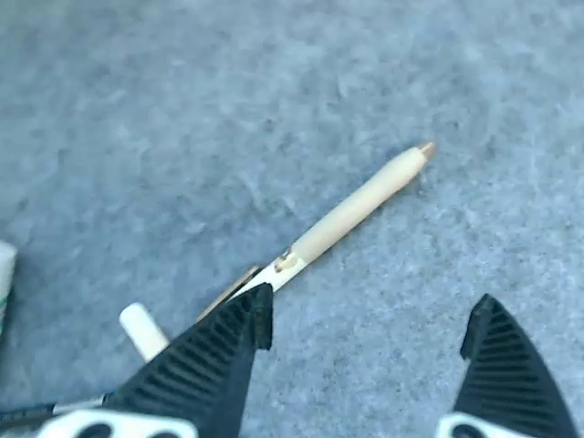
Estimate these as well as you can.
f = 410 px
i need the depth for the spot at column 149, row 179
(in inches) Somewhere near 7.2 in.
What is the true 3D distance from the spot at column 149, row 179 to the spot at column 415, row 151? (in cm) About 11.4 cm.
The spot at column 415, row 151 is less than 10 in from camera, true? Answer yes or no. Yes
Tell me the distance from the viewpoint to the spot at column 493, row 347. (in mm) Maybe 99 mm.
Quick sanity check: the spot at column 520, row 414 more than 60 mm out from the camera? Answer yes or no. Yes
